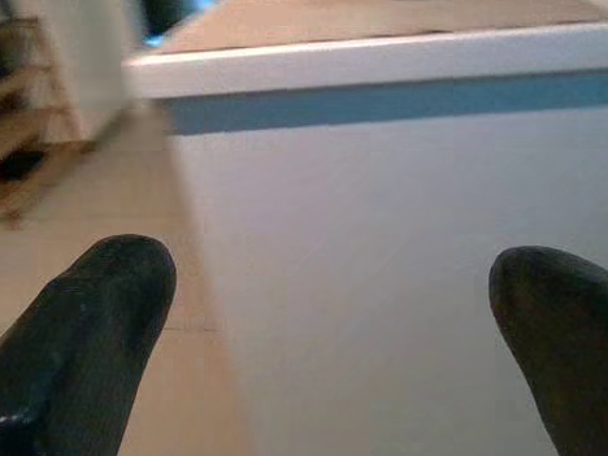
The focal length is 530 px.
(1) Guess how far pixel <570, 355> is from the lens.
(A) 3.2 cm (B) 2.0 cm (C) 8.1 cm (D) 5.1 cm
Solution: C
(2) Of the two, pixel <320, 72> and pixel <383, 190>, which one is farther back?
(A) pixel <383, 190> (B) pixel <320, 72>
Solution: A
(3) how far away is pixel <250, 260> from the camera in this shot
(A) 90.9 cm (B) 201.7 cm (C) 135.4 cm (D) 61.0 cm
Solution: D
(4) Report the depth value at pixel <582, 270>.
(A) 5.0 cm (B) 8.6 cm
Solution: B
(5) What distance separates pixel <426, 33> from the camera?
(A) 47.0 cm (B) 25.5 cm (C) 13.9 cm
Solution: A
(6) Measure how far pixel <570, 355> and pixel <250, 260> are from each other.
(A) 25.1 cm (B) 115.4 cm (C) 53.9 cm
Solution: C
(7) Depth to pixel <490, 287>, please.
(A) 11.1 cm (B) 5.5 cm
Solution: A
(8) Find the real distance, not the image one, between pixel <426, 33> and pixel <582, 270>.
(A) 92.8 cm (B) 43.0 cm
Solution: B
